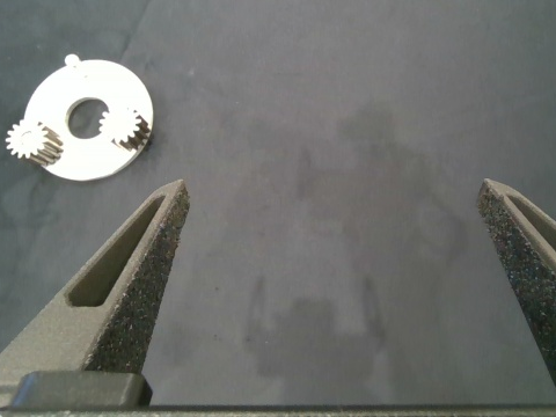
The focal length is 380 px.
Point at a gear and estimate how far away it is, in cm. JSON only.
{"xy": [34, 143], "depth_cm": 37.3}
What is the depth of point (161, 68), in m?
0.43
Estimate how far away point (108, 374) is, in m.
0.07
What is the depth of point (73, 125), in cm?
41.7
